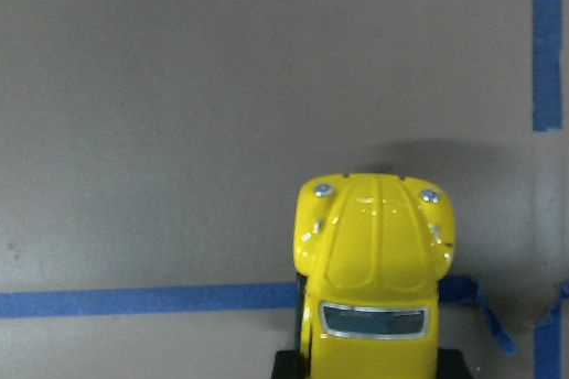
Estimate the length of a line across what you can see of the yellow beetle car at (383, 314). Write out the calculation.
Physical span ≈ 3.8 cm
Opposite edges: (302, 314), (437, 314)
Span in pixels = 437 − 302 = 135 px
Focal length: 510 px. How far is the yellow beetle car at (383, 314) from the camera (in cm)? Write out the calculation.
Depth = focal length × physical span ÷ span in pixels = 510 × 3.8 ÷ 135 = 14.4 cm
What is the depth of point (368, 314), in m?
0.138
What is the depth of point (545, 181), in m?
0.186
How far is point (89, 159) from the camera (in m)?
0.192
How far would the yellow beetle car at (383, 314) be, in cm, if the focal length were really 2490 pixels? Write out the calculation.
Depth = focal length × physical span ÷ span in pixels = 2490 × 3.8 ÷ 135 = 70.1 cm
